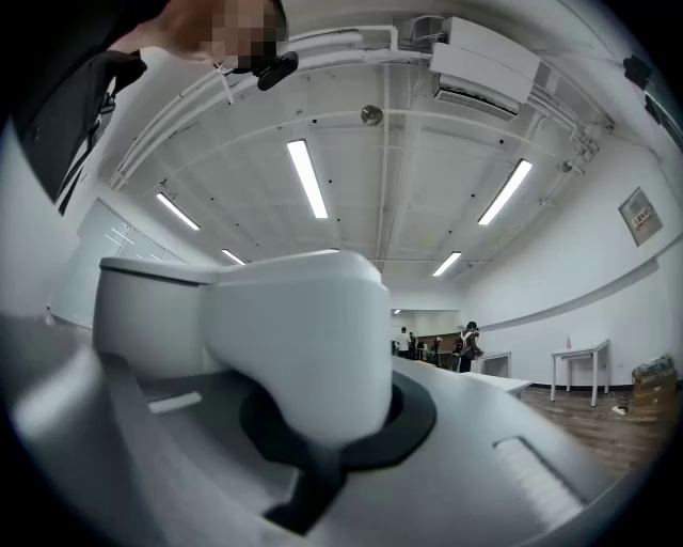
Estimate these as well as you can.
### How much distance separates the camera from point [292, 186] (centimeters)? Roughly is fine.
Roughly 268 cm from the viewpoint.

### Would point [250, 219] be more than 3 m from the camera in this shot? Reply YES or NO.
YES

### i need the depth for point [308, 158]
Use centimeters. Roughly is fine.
Depth: 139 cm.

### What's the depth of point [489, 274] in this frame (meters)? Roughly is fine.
Estimated at 3.22 m.

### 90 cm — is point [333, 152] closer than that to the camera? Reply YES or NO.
NO

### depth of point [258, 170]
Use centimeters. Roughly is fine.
Roughly 236 cm.

